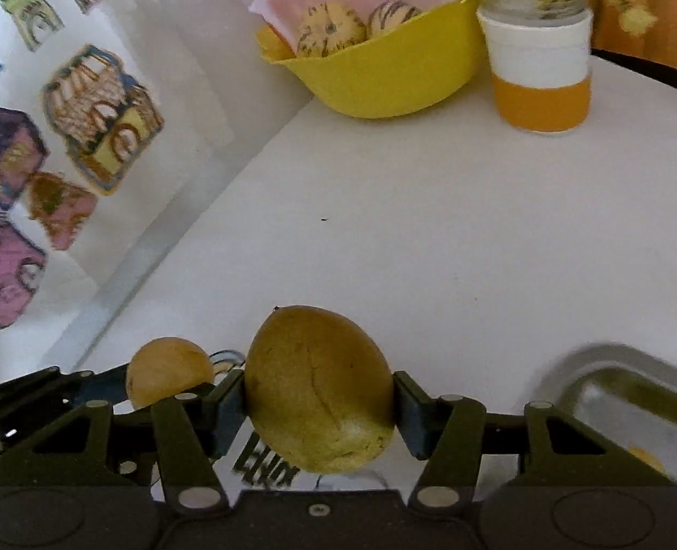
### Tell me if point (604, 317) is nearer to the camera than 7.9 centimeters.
no

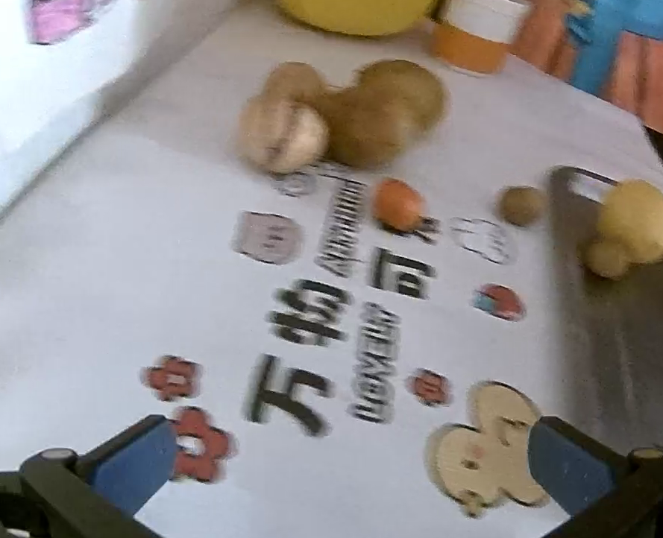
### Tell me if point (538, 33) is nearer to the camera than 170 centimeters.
yes

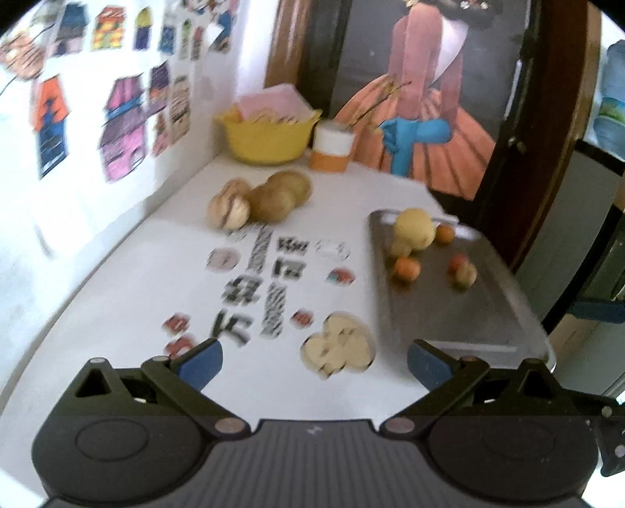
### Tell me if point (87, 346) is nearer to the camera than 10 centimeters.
no

